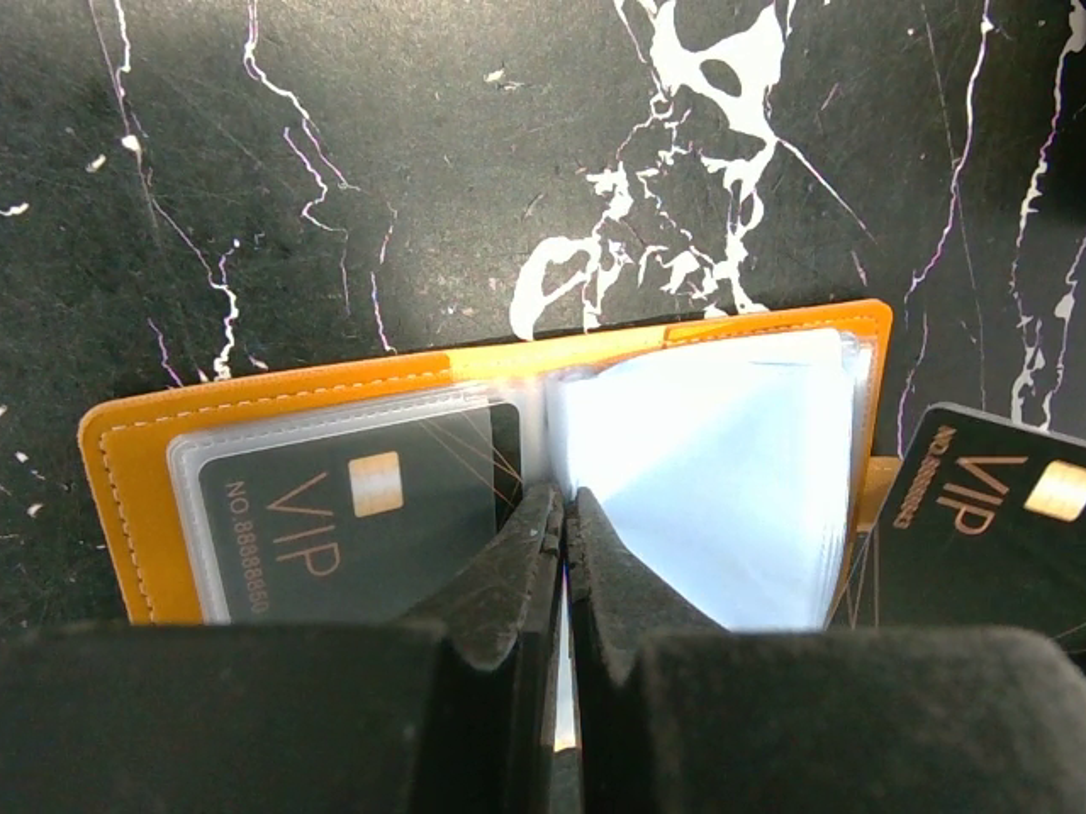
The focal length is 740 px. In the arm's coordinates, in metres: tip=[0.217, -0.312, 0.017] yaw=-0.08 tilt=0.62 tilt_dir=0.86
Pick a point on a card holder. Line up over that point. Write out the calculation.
Card holder: pixel (148, 428)
Spot straight below the gripper: (554, 493)
Gap right in the picture: about -0.069 m
Gap up in the picture: about 0.028 m
Picture right, in the arm's axes = (cos(yaw), sin(yaw)) = (cos(-0.08), sin(-0.08)) = (0.997, -0.080)
Picture up, in the arm's axes = (-sin(yaw), cos(yaw)) = (0.080, 0.997)
Move = gap right * picture right + gap up * picture up = -0.069 * (0.997, -0.080) + 0.028 * (0.080, 0.997) = (-0.067, 0.033) m
New position = tip + move = (0.217, -0.312) + (-0.067, 0.033) = (0.150, -0.279) m
Length of the move = sqrt((-0.067)^2 + 0.033^2) = 0.075 m
Lined up to begin with (within 0.02 m)? 0.075 >= 0.02, so no
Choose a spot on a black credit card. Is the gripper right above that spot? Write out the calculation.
Black credit card: pixel (1063, 538)
Spot straight below the gripper: (554, 493)
Gap right in the picture: about 0.078 m
Gap up in the picture: about 0.001 m
Picture right, in the arm's axes = (cos(yaw), sin(yaw)) = (cos(-0.08), sin(-0.08)) = (0.997, -0.080)
Picture up, in the arm's axes = (-sin(yaw), cos(yaw)) = (0.080, 0.997)
Move = gap right * picture right + gap up * picture up = 0.078 * (0.997, -0.080) + 0.001 * (0.080, 0.997) = (0.078, -0.005) m
New position = tip + move = (0.217, -0.312) + (0.078, -0.005) = (0.295, -0.317) m
Length of the move = sqrt(0.078^2 + (-0.005)^2) = 0.078 m
Lined up (within 0.02 m)? 0.078 >= 0.02, so no
